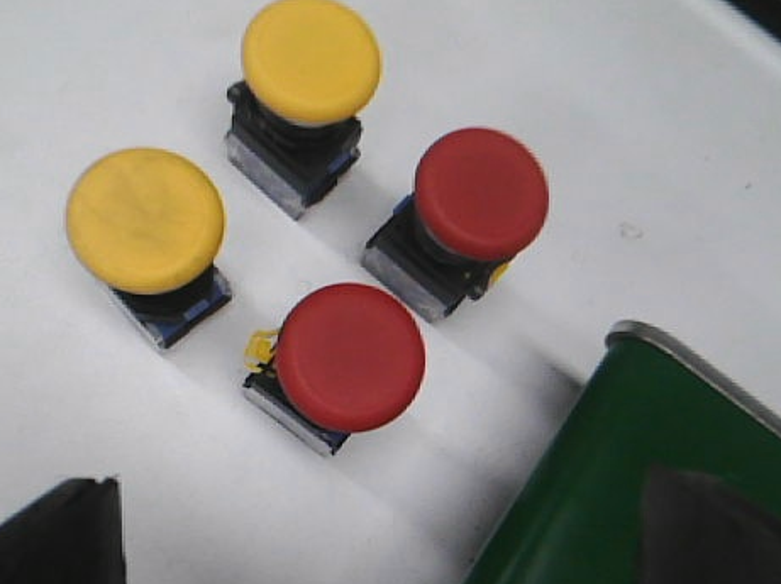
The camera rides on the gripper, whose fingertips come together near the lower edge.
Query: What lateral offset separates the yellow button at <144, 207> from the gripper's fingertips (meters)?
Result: Left: 0.056 meters
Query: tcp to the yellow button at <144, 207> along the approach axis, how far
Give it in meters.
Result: Roughly 0.109 meters
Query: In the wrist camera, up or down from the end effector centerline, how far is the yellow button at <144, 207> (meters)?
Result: Up: 0.030 meters
